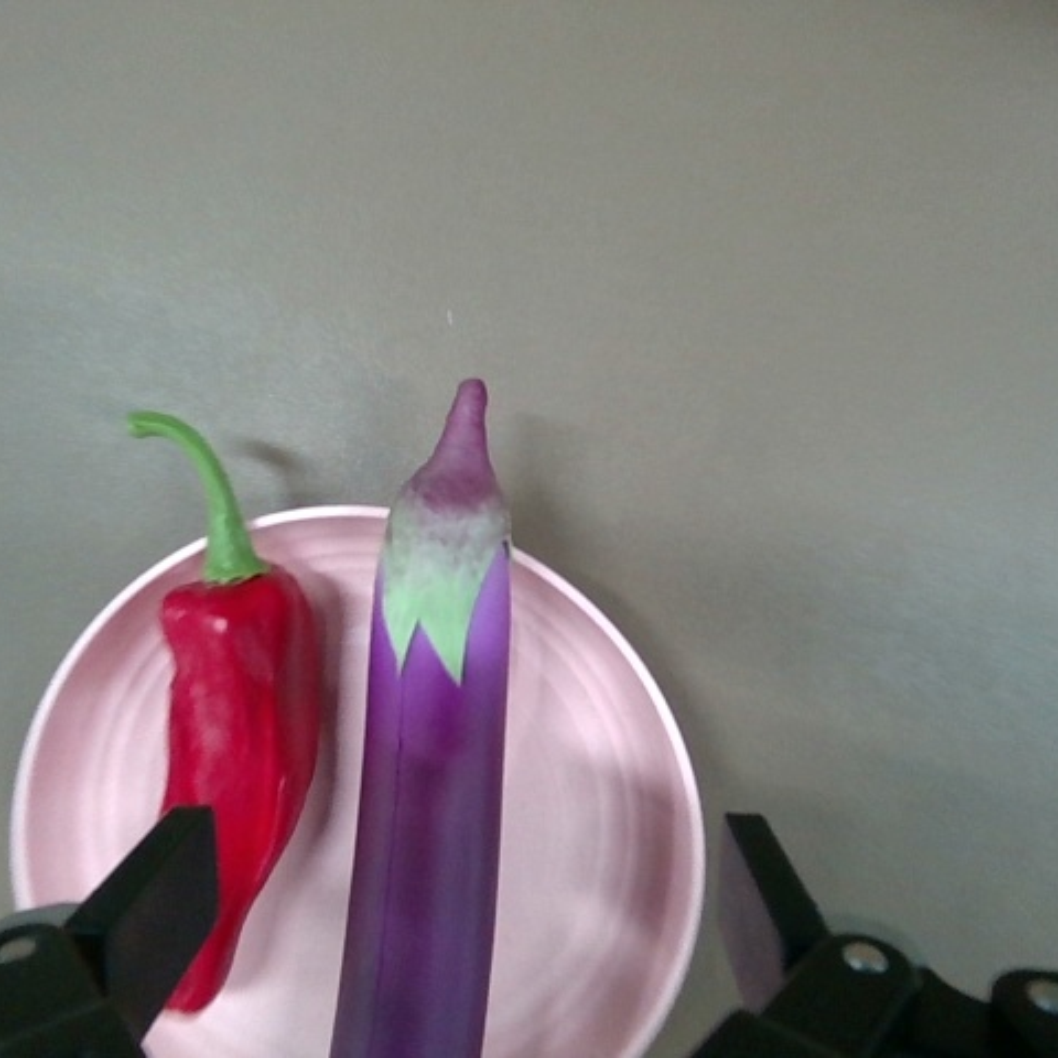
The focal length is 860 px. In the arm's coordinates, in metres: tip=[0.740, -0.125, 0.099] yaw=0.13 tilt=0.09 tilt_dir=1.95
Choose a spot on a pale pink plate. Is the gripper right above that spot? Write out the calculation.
Pale pink plate: pixel (594, 728)
Spot straight below the gripper: (485, 790)
Offset right in the image ≈ 0.029 m
Offset up in the image ≈ 0.005 m
Image right, in the arm's axes = (cos(yaw), sin(yaw)) = (cos(0.13), sin(0.13)) = (0.992, 0.130)
Image up, in the arm's axes = (-sin(yaw), cos(yaw)) = (-0.130, 0.992)
Move = offset right × image right + offset up × image up = 0.029 × (0.992, 0.130) + 0.005 × (-0.130, 0.992) = (0.028, 0.009) m
Goal = tip + move = (0.740, -0.125) + (0.028, 0.009) = (0.768, -0.116) m
Length of the move = √(0.028² + 0.009²) = 0.029 m
Lined up (within 0.02 m)? 0.029 ≥ 0.02, so no
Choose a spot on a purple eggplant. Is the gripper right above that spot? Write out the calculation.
Purple eggplant: pixel (437, 774)
Spot straight below the gripper: (485, 790)
Offset right in the image ≈ -0.011 m
Offset up in the image ≈ 0.006 m
Image right, in the arm's axes = (cos(yaw), sin(yaw)) = (cos(0.13), sin(0.13)) = (0.992, 0.130)
Image up, in the arm's axes = (-sin(yaw), cos(yaw)) = (-0.130, 0.992)
Move = offset right × image right + offset up × image up = -0.011 × (0.992, 0.130) + 0.006 × (-0.130, 0.992) = (-0.012, 0.005) m
Goal = tip + move = (0.740, -0.125) + (-0.012, 0.005) = (0.728, -0.120) m
Length of the move = √((-0.012)² + 0.005²) = 0.013 m
Lined up (within 0.02 m)? 0.013 < 0.02, so yes
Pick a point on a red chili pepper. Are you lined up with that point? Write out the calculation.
Red chili pepper: pixel (241, 706)
Spot straight below the gripper: (485, 790)
Offset right in the image ≈ -0.065 m
Offset up in the image ≈ 0.020 m
Image right, in the arm's axes = (cos(yaw), sin(yaw)) = (cos(0.13), sin(0.13)) = (0.992, 0.130)
Image up, in the arm's axes = (-sin(yaw), cos(yaw)) = (-0.130, 0.992)
Move = offset right × image right + offset up × image up = -0.065 × (0.992, 0.130) + 0.020 × (-0.130, 0.992) = (-0.067, 0.011) m
Goal = tip + move = (0.740, -0.125) + (-0.067, 0.011) = (0.673, -0.114) m
Length of the move = √((-0.067)² + 0.011²) = 0.068 m
Lined up (within 0.02 m)? 0.068 ≥ 0.02, so no
